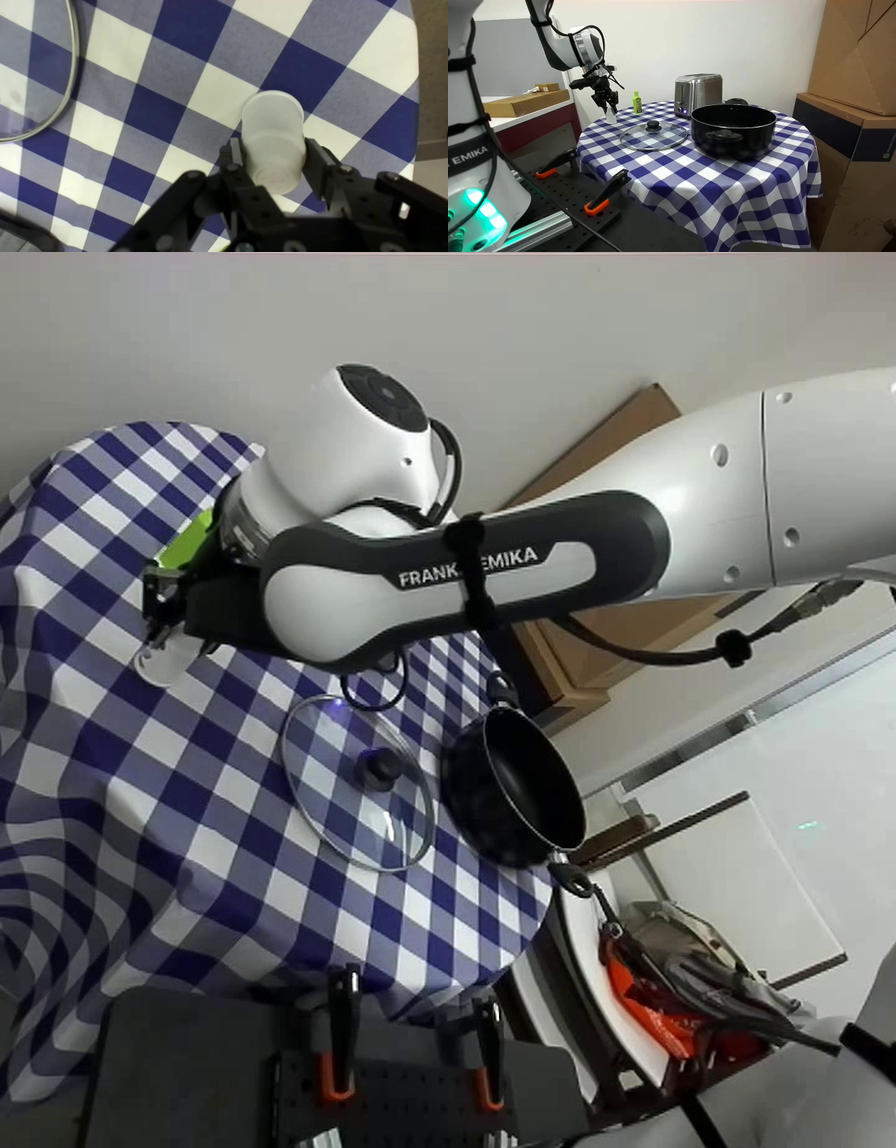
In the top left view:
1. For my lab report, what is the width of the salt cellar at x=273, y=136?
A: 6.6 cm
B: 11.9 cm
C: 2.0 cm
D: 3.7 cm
D: 3.7 cm
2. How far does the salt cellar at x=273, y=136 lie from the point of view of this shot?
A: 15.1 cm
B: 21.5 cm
A: 15.1 cm
